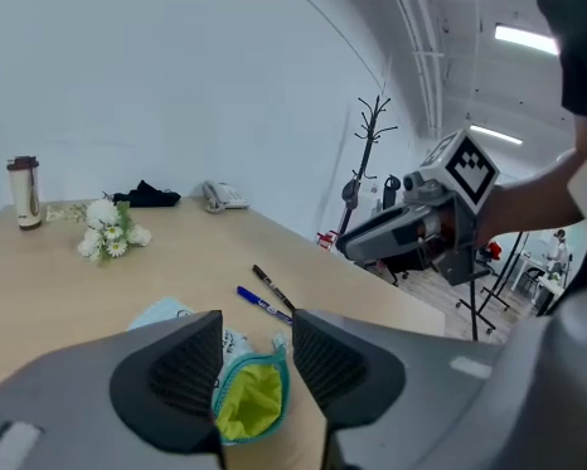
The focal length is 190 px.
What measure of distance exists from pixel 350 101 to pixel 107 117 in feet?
6.095

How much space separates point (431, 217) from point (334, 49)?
1737 millimetres

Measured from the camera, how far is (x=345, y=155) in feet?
5.868

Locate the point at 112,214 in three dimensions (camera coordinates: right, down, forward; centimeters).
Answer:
(-36.4, -3.6, 28.0)

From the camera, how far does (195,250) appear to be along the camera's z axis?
419 mm

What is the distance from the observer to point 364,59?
1494 millimetres

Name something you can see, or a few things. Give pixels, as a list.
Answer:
- pouch [251, 397]

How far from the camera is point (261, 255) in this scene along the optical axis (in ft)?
1.605

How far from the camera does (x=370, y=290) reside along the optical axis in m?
0.468

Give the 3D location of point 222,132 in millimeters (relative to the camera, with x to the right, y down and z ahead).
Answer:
(-335, -498, 800)

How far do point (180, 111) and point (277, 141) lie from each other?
23.91 inches

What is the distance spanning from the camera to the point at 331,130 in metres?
1.475

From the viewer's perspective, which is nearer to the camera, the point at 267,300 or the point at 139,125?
the point at 267,300

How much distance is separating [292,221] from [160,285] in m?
1.277

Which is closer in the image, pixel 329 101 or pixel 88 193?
pixel 88 193

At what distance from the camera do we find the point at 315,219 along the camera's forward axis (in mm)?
1800

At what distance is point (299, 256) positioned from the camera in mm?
542

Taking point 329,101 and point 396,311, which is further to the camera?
point 329,101
